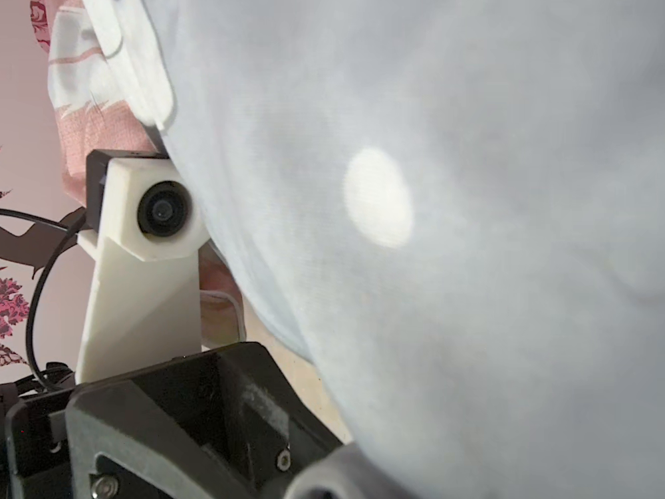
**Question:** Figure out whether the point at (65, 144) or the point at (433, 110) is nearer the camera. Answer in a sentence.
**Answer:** The point at (433, 110) is nearer.

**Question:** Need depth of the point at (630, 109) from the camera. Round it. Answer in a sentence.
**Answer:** Its depth is about 4 centimetres.

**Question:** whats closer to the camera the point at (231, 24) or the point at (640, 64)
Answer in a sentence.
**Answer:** The point at (640, 64) is nearer.

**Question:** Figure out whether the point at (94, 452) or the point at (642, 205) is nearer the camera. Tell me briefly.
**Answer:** the point at (642, 205)

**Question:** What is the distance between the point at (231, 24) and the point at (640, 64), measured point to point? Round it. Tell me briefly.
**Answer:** 5 centimetres

